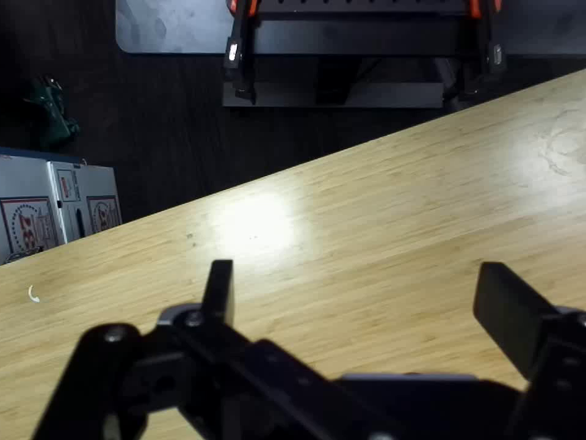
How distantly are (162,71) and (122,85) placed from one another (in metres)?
0.131

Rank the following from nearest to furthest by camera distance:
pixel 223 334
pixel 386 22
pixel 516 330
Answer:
pixel 223 334
pixel 516 330
pixel 386 22

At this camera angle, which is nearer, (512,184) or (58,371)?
(512,184)

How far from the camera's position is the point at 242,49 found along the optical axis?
495 millimetres

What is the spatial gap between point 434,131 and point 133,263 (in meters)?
0.446

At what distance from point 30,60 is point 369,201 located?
1.283 m

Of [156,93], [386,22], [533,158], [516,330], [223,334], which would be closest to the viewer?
[223,334]

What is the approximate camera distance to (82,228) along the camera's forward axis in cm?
114.4

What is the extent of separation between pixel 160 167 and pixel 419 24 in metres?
1.007

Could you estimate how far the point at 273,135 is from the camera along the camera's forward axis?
4.389ft

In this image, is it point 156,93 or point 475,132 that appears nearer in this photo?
point 475,132

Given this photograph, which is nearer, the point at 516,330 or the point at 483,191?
the point at 516,330

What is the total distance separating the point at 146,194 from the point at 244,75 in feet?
3.082

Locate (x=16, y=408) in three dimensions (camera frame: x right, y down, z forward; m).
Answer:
(-0.412, 0.281, 0.651)

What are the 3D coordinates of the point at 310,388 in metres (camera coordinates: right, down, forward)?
(0.003, 0.032, 0.084)

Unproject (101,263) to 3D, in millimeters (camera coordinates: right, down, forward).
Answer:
(-274, 62, 629)

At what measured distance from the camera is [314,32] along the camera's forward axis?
532mm

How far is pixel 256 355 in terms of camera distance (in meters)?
0.093

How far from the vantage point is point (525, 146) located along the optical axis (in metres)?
0.586

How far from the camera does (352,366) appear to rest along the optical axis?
617 mm

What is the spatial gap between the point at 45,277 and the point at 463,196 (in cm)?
59.4

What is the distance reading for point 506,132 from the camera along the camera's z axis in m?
0.586

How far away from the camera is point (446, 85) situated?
4.265 feet
